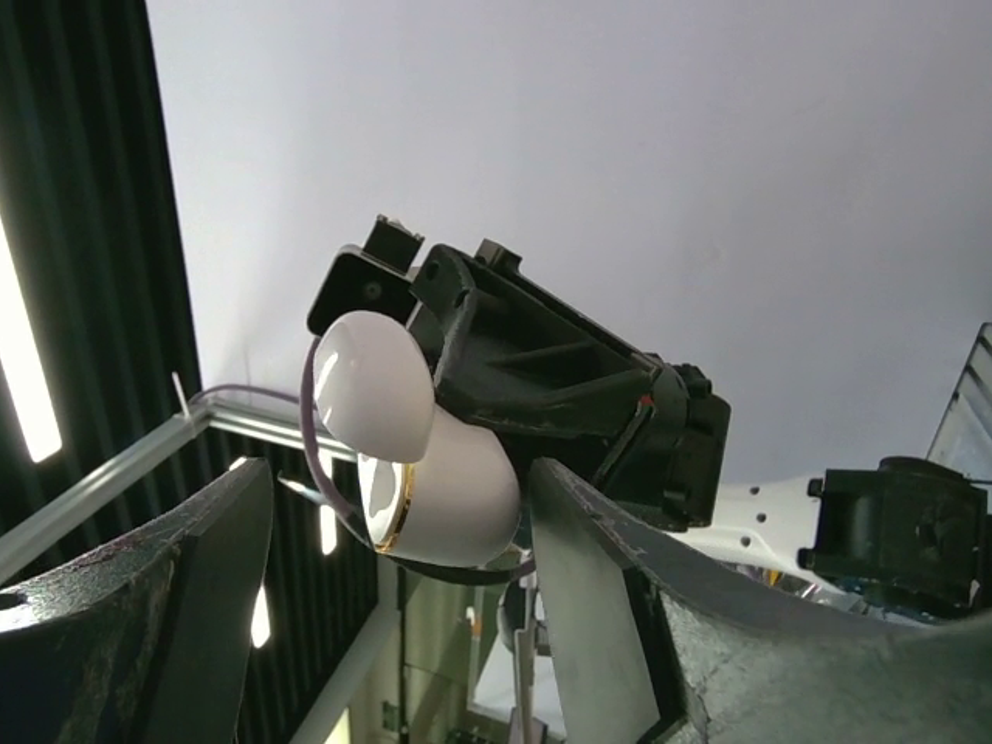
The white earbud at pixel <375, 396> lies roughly 3.4 cm from the fingertips.
